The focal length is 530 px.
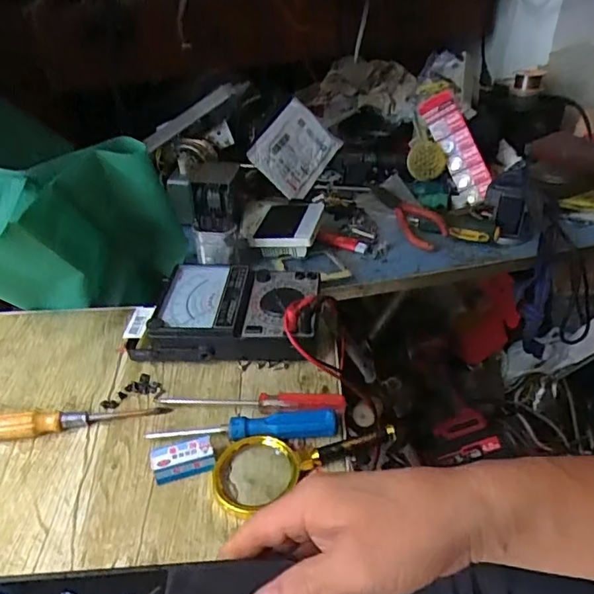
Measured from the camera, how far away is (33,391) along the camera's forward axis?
52.1cm

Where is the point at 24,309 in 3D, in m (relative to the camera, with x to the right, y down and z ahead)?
(-0.314, 0.014, 0.615)

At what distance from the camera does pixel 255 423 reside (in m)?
0.45

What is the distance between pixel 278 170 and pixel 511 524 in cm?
61.0

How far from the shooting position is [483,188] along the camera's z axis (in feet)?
2.63

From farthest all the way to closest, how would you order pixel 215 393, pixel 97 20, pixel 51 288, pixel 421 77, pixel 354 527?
pixel 421 77, pixel 97 20, pixel 51 288, pixel 215 393, pixel 354 527

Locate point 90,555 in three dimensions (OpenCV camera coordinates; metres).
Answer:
(-0.150, 0.187, 0.387)

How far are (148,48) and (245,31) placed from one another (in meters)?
0.26

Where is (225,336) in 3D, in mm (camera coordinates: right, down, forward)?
(-69, 38, 515)

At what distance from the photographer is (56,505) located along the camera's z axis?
0.42m

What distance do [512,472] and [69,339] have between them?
1.542 feet

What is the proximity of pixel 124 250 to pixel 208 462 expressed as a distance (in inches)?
12.40

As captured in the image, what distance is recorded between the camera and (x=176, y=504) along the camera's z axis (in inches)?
16.34

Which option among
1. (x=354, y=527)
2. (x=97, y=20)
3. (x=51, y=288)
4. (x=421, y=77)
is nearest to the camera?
(x=354, y=527)

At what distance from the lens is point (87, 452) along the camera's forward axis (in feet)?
1.50

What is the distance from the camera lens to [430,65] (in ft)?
2.95

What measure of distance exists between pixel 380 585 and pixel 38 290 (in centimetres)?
47.5

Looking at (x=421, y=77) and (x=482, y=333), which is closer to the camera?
(x=421, y=77)

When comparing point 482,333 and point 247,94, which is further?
point 482,333

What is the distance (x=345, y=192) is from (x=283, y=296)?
32.4cm

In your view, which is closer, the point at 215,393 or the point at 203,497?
the point at 203,497

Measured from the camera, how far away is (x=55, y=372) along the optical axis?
1.766ft

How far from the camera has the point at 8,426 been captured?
461mm
